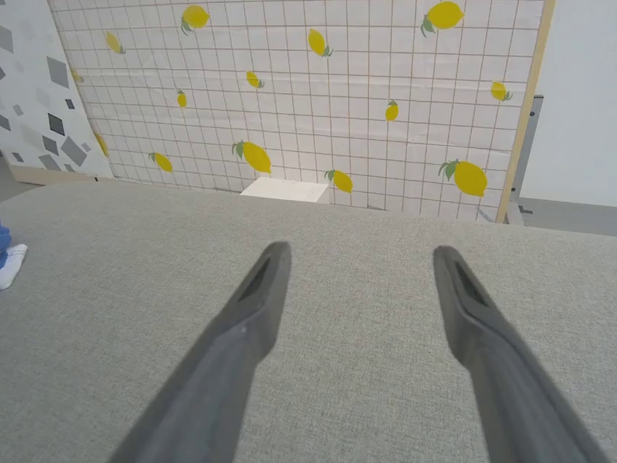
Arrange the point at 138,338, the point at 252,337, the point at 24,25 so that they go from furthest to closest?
the point at 24,25, the point at 138,338, the point at 252,337

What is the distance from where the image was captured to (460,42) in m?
0.700

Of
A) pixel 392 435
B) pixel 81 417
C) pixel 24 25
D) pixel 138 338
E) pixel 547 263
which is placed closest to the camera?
pixel 392 435

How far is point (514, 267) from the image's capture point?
1.063 feet

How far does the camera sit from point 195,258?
0.376 meters

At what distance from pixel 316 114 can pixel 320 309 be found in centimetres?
70.4

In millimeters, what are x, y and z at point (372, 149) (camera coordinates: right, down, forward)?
(164, -208, 898)

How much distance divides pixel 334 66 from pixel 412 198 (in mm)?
380

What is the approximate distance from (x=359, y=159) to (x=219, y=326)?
2.897 feet

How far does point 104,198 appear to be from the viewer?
52.9 centimetres

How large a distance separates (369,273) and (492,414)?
0.883 feet

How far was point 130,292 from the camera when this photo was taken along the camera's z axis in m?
0.341

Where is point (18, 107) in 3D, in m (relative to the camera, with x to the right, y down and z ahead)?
(-0.972, -0.419, 1.282)

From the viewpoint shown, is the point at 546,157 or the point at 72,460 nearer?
the point at 72,460

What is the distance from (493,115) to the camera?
74.6 centimetres

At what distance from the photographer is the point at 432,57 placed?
0.737m

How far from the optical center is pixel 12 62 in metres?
1.176

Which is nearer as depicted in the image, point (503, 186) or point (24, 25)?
point (503, 186)

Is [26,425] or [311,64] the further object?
[311,64]

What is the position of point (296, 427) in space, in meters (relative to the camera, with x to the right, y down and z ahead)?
(-0.006, 0.118, 0.223)

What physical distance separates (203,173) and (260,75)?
382 millimetres

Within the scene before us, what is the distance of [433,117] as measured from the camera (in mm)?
799

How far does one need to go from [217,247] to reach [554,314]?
318 millimetres
